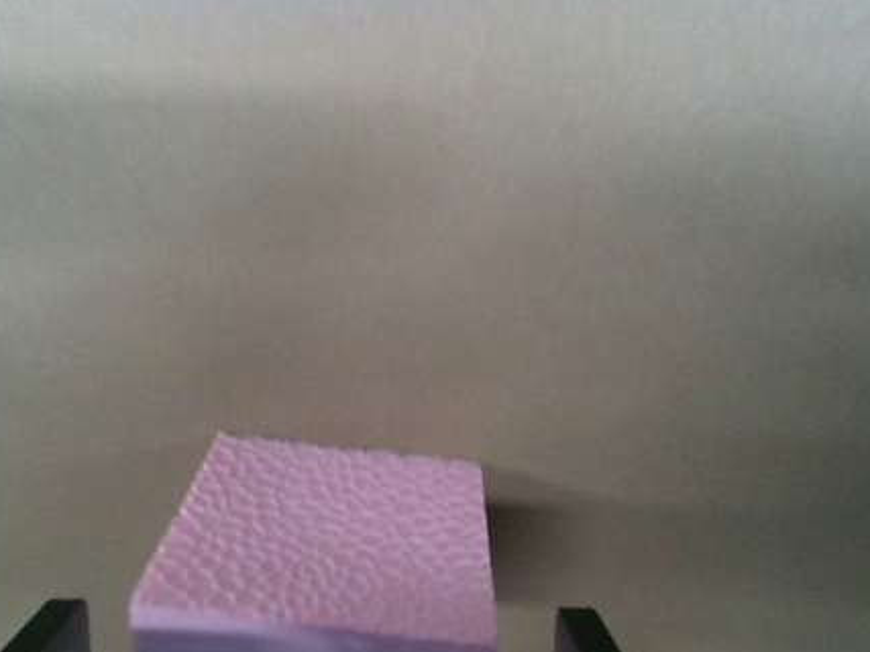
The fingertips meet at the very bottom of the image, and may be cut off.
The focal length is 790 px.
wrist camera vertical offset from the gripper's centerline to the pink block at <320, 595>
Reply in plain English. 0.024 metres up in the wrist view.
How far is the pink block at <320, 595> from where the picture was taken? Reply in plain English. Roughly 0.130 metres from the viewpoint.
